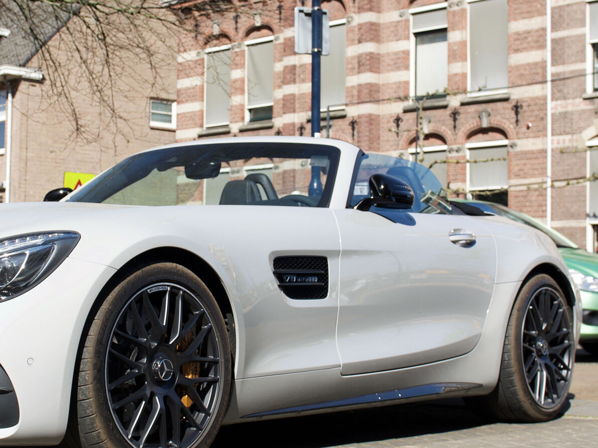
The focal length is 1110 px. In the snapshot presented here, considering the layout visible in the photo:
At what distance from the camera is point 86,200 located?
5412 mm

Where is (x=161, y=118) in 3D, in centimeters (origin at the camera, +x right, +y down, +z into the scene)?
(-496, -382, 3973)

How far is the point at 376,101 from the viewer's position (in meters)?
29.0

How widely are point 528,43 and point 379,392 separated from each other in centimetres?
2227

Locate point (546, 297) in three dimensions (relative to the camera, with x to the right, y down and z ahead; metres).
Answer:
(1.41, 0.42, 6.45)

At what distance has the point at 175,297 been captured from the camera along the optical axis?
14.1 ft

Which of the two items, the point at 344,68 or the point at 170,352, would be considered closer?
the point at 170,352

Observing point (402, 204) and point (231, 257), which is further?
point (402, 204)

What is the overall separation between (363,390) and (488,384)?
1.09 meters

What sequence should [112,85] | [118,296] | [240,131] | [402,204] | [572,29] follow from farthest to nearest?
[240,131] > [572,29] > [112,85] > [402,204] > [118,296]

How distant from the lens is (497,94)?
26731mm

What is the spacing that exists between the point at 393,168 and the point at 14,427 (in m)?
2.71

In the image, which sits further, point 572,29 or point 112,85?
point 572,29

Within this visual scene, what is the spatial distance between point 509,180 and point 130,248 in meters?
23.2

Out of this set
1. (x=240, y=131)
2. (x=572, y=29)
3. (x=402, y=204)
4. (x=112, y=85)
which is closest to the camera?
(x=402, y=204)

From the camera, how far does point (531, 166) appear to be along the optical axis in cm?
2629

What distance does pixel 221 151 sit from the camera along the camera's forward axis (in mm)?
5535

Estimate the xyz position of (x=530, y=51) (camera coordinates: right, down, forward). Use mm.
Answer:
(5389, -4044, 26325)

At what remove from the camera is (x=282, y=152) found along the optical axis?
5.54 metres

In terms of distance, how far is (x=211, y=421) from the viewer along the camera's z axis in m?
4.40

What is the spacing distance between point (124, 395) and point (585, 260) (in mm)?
8581

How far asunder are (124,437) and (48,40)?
5.37 metres

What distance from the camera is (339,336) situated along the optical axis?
496 centimetres
